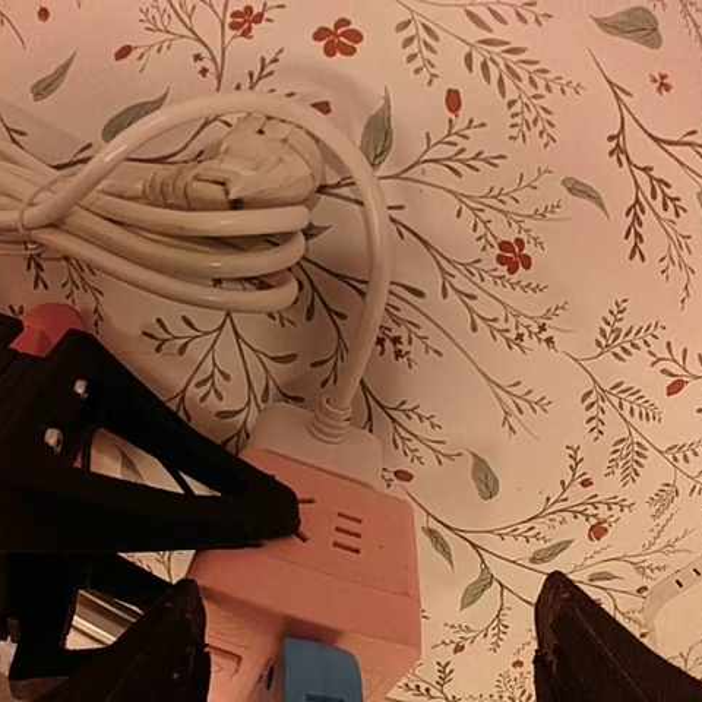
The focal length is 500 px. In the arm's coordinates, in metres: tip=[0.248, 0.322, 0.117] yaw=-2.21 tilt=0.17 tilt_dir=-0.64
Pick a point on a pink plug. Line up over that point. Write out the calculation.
Pink plug: at (337, 584)
Spot straight below the gripper: (366, 427)
Offset right in the picture ≈ -0.008 m
Offset up in the picture ≈ -0.010 m
Picture right, in the arm's axes = (cos(yaw), sin(yaw)) = (cos(-2.21), sin(-2.21)) = (-0.597, -0.803)
Picture up, in the arm's axes = (-sin(yaw), cos(yaw)) = (0.803, -0.597)
Move = offset right × picture right + offset up × picture up = -0.008 × (-0.597, -0.803) + (-0.010) × (0.803, -0.597) = (-0.003, 0.012) m
Goal = tip + move = (0.248, 0.322) + (-0.003, 0.012) = (0.245, 0.334) m
Length of the move = √((-0.003)² + 0.012²) = 0.012 m
Lined up to begin with (within 0.02 m)? 0.012 < 0.02, so yes
